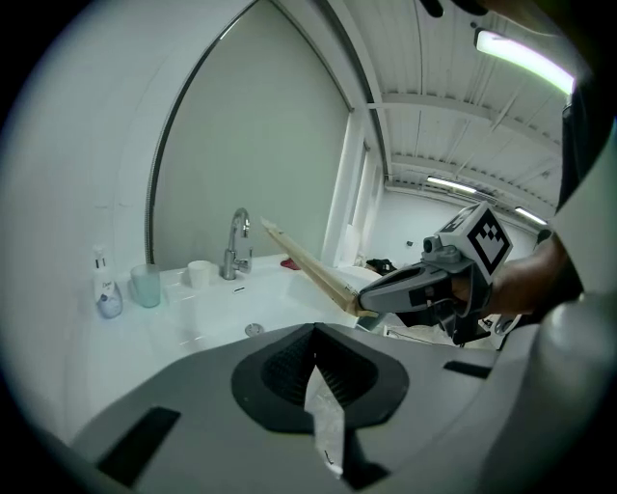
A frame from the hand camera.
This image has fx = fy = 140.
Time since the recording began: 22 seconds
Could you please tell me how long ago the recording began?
The recording began 22 seconds ago.
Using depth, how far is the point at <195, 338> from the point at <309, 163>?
about 128.0 cm
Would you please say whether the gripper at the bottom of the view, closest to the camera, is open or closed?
It appears to be closed or nearly closed, with its dark jaws meeting at the far end.
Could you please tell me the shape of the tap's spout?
The tap's spout is curved, arching over like a hook.
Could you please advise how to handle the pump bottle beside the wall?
Please grip it gently around its body and keep it upright, taking care not to press the pump on top.
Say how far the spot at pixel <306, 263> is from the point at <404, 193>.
about 472.6 cm
